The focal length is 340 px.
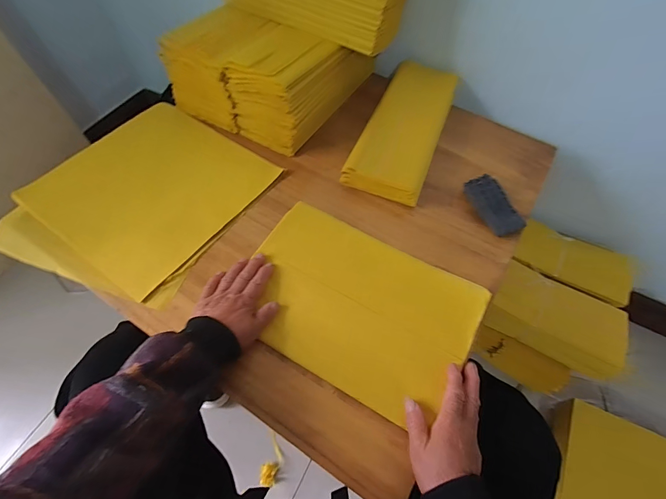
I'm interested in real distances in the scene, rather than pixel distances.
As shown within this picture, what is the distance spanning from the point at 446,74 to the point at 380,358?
532 mm

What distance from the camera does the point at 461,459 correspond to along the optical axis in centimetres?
33.3

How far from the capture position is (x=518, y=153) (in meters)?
0.612

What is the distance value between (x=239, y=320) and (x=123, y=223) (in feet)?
0.896

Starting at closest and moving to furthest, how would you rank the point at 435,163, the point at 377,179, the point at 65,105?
the point at 377,179 < the point at 435,163 < the point at 65,105

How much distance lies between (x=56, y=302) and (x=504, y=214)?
1.262m

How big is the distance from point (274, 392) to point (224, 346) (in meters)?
0.083

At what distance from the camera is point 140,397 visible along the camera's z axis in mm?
305

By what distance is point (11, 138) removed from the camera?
894 mm

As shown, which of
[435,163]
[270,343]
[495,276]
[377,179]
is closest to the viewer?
[270,343]

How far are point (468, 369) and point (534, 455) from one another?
13.4 cm

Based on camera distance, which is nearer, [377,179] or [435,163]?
[377,179]

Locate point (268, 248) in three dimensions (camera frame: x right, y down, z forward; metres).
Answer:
(-0.096, -0.002, 0.498)

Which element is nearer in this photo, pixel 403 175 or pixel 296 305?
pixel 296 305

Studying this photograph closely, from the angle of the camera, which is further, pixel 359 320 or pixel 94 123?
pixel 94 123

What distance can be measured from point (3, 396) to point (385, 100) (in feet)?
4.444

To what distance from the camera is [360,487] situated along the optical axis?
357 mm

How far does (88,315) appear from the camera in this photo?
111.9 cm

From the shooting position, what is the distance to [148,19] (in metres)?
1.136

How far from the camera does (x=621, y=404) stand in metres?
0.878

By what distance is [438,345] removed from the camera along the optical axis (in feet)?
1.401

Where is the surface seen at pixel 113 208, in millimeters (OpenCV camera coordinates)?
(-348, -65, 536)

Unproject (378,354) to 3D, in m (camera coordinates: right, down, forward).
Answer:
(0.059, 0.134, 0.424)
